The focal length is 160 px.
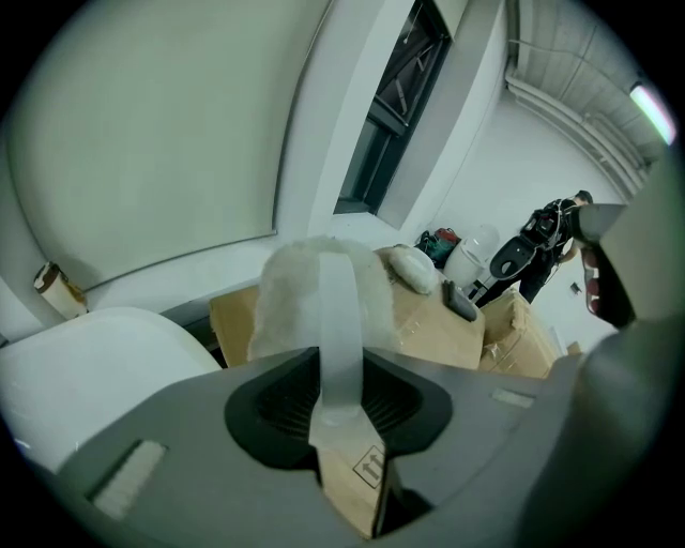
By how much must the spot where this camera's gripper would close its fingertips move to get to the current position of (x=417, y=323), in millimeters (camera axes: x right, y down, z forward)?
(189, 77, 264)

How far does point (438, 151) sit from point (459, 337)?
1.030 metres

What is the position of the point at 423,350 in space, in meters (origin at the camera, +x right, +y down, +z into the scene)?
(0.190, 0.179, 0.323)

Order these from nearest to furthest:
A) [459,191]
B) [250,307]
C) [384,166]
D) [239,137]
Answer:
1. [250,307]
2. [239,137]
3. [384,166]
4. [459,191]

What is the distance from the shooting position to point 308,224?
0.464 m

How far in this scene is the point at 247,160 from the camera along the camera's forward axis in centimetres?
36.7

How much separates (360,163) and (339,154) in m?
0.909

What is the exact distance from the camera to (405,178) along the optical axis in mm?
956

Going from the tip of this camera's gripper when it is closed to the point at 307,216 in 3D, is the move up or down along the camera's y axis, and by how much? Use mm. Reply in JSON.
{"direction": "up", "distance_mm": 217}

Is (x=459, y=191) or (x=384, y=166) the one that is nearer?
(x=384, y=166)

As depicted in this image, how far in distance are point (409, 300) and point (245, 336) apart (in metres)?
0.397

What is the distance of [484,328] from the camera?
1.462ft

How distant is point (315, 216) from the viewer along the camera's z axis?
1.517 ft

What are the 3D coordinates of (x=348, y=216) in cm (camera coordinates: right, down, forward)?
(5.6, -35.7, 100.2)

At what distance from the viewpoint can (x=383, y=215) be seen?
45.95 inches

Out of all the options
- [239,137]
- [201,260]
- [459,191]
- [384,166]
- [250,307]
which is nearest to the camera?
[250,307]

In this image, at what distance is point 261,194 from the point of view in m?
0.473

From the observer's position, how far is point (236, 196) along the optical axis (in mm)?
418

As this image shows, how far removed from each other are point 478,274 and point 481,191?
104.7 cm

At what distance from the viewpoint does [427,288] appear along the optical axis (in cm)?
44.4

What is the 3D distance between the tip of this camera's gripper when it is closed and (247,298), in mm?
243

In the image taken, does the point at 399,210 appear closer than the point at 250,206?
No

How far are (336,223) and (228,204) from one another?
22.41 inches

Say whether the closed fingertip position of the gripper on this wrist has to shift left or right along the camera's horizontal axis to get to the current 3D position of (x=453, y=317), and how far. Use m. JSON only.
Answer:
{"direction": "right", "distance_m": 0.346}

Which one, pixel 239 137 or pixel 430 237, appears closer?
pixel 239 137

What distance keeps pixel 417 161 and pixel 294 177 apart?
878 millimetres

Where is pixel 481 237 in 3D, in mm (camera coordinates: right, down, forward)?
(1733, -432, 1586)
